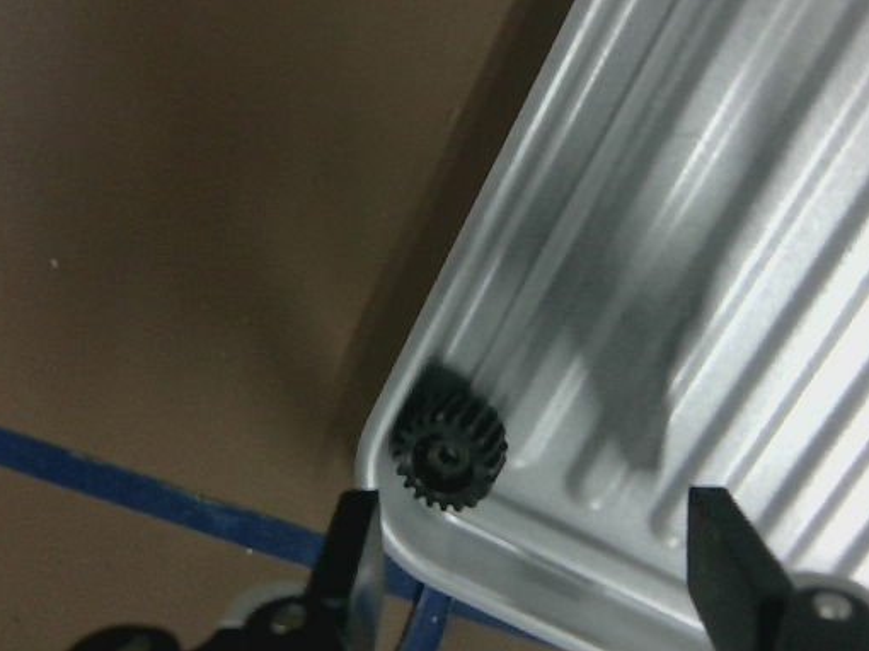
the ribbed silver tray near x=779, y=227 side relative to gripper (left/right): right
